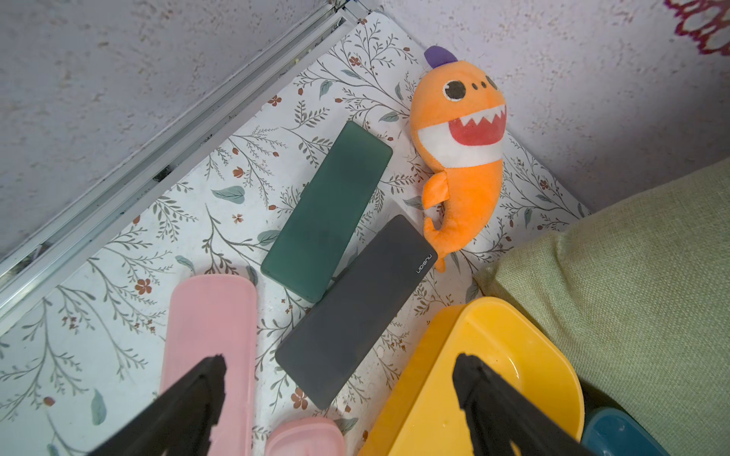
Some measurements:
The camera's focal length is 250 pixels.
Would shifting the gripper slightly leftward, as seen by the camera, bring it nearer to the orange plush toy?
no
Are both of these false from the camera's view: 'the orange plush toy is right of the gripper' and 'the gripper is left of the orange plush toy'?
no
